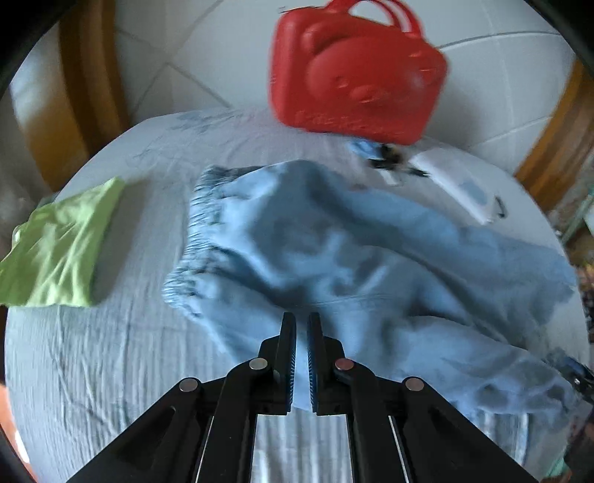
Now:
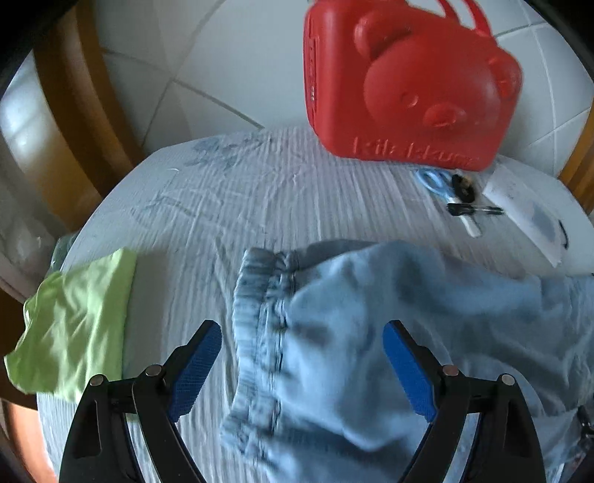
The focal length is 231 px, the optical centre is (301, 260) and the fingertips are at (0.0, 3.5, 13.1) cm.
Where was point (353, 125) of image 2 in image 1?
[299, 101]
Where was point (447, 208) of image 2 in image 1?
[368, 163]
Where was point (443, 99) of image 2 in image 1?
[369, 82]
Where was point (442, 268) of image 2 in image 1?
[348, 187]
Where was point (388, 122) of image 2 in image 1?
[325, 99]
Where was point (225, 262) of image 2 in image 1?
[191, 186]
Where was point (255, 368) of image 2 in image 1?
[200, 231]
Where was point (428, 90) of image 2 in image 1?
[357, 75]
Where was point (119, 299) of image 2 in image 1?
[106, 209]
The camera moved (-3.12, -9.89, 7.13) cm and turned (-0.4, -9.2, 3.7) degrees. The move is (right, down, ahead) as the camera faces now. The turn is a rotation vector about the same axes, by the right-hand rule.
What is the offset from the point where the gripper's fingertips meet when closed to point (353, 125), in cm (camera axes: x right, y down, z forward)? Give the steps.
Match in image 1: (299, 101)
Lens distortion: too large to triangulate
Depth ≈ 22.5 cm
Right of the camera ≈ 5.9 cm
Down from the camera ≈ -15.3 cm
Offset = (right, down, depth) − fingertips = (5.9, -15.3, 22.5) − (0.0, 3.5, 13.1) = (5.9, -18.8, 9.4) cm
Between the fingers? no
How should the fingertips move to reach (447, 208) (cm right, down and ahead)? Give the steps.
Match in image 1: (368, 163)
Lens distortion: too large to triangulate
Depth ≈ 23.8 cm
Right of the camera ≈ 17.9 cm
Down from the camera ≈ -6.4 cm
Offset = (right, down, depth) − fingertips = (17.9, -6.4, 23.8) − (0.0, 3.5, 13.1) = (17.9, -9.9, 10.7) cm
Between the fingers? no
